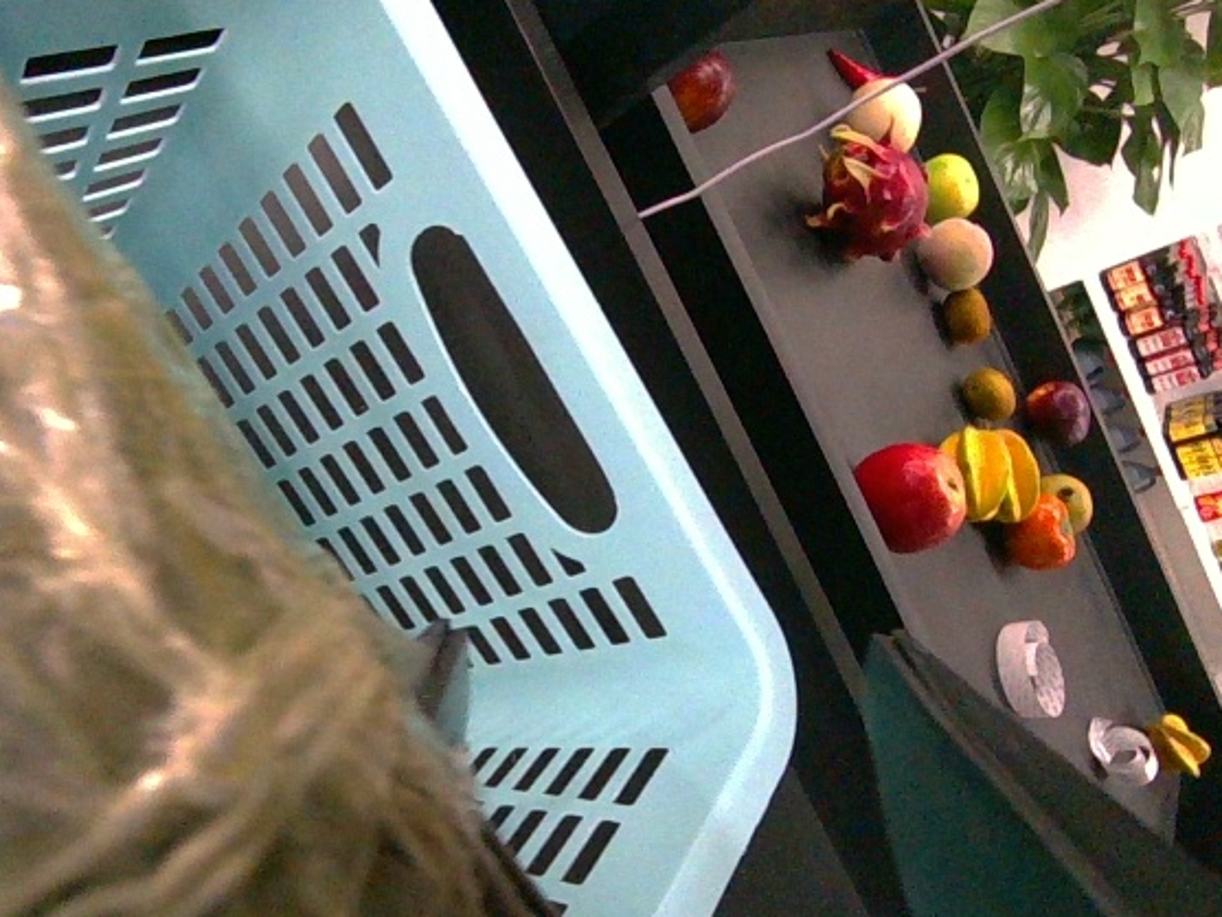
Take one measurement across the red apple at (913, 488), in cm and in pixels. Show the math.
Actual span: about 9.2 cm
Edges: (892, 446), (940, 542)
Span in the image = sqrt((940 - 892)^2 + (542 - 446)^2) = 107 px
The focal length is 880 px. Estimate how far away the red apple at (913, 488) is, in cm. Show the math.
Depth = focal length * actual span / span in the image = 880 * 9.2 / 107 = 75.7 cm
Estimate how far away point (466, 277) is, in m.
0.276
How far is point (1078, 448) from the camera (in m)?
1.167
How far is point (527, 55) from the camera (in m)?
0.495
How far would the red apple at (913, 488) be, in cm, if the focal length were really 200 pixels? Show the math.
Depth = focal length * actual span / span in the image = 200 * 9.2 / 107 = 17.2 cm
